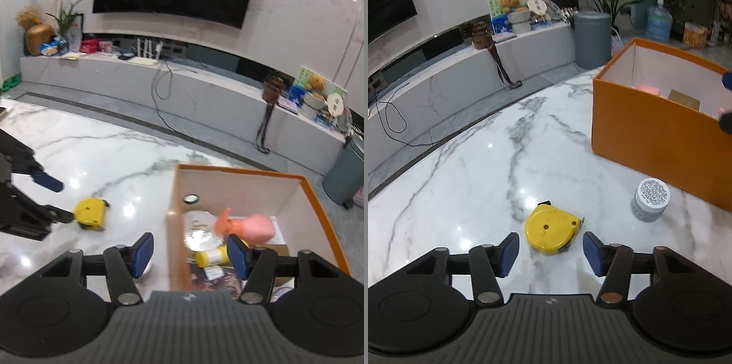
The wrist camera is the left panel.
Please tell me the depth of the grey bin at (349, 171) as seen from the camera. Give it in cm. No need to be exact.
around 95 cm
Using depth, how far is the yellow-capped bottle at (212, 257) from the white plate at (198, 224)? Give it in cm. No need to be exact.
around 6 cm
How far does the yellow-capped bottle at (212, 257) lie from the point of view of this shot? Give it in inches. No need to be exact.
around 10 in
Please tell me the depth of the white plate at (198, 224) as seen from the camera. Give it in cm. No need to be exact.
around 31 cm
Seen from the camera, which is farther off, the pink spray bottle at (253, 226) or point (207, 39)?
point (207, 39)
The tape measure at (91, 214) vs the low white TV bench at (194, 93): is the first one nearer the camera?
yes
